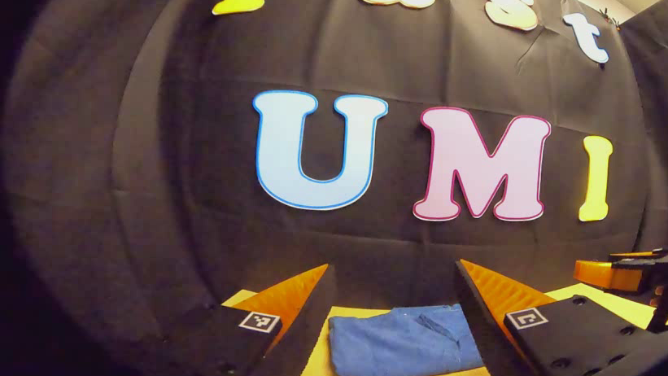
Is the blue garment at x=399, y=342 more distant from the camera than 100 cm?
no
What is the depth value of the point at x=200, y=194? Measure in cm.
68.8 cm
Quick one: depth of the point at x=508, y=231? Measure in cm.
55.0 cm
